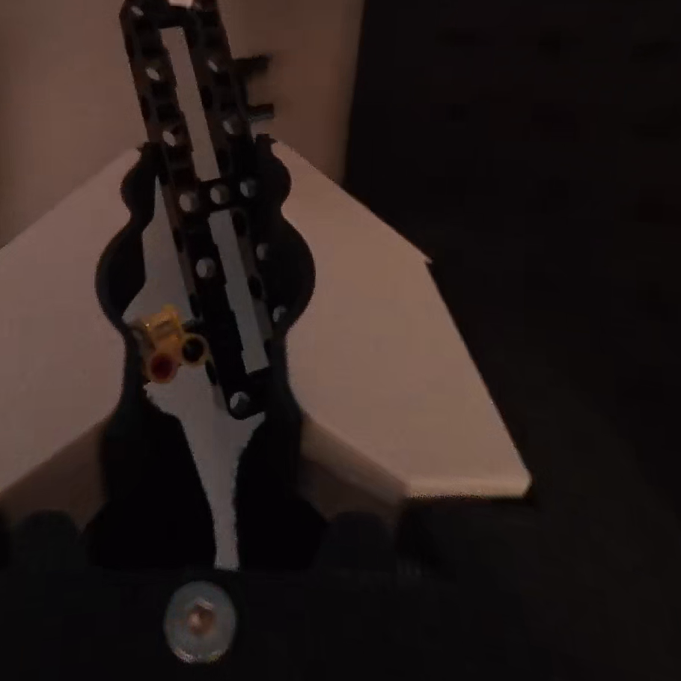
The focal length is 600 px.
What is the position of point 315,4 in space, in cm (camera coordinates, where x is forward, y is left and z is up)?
(18.0, 0.8, 10.9)

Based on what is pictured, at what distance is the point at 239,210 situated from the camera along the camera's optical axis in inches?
5.47

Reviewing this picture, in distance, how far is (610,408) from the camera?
0.17 m

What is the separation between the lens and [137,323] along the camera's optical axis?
0.13 meters

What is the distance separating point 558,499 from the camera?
74 millimetres

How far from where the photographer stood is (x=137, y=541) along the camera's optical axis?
18.3 centimetres

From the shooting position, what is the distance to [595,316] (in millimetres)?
165

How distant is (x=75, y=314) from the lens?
0.262 feet

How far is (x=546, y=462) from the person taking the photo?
7.7 centimetres

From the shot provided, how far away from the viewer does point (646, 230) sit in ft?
0.54
